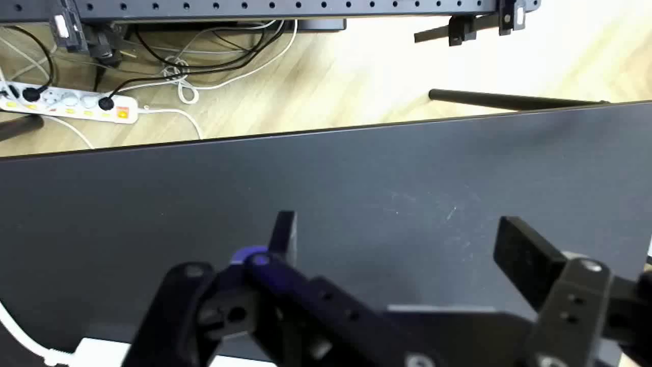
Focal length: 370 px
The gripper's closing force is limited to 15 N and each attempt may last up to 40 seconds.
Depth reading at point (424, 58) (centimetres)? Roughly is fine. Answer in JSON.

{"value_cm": 130}

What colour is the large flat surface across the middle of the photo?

The large flat surface is dark grey.

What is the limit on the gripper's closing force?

The closing force is limited to 15 N.

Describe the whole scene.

A dark, flat surface fills the middle of the view, with black gripper parts blurred in front of it. Beyond its far edge is a light wood-look floor with a power strip and tangled black and white cables. A dark metal bar with a row of holes runs along the top.

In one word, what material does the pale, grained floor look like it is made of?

Wood

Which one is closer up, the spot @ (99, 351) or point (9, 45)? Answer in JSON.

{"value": "spot @ (99, 351)"}

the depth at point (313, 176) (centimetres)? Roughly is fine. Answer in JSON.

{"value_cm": 49}

